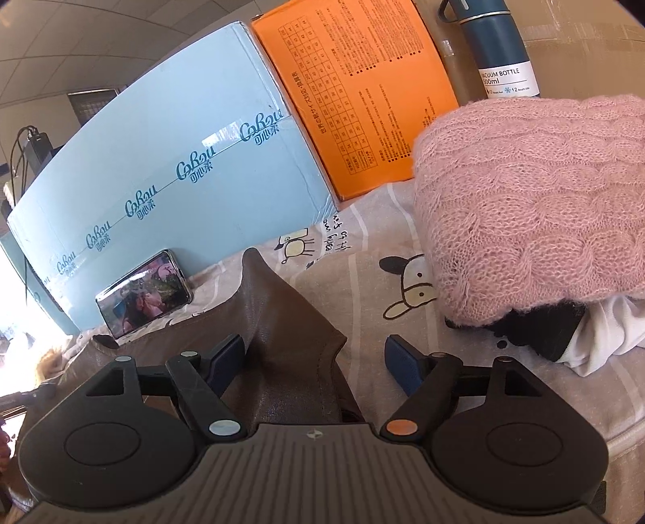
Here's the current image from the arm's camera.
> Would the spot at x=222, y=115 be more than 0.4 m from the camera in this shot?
No
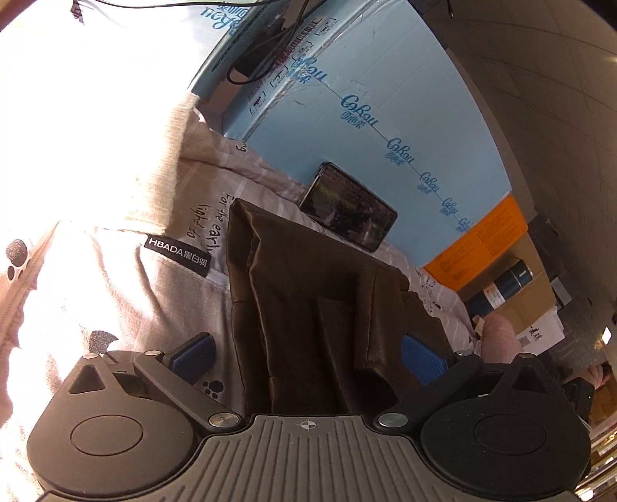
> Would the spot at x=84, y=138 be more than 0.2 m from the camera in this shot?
No
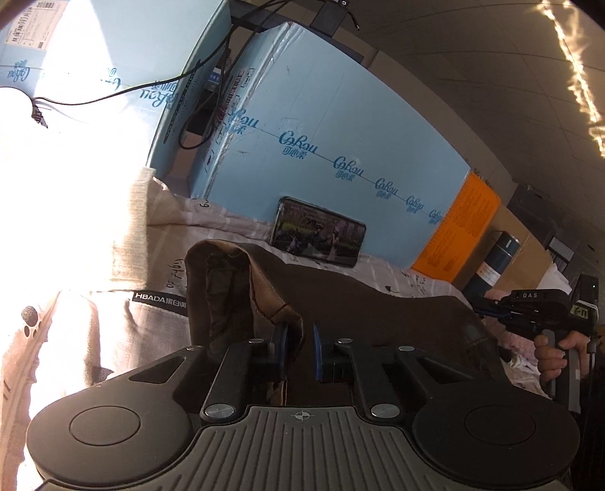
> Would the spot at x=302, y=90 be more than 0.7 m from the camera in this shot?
No
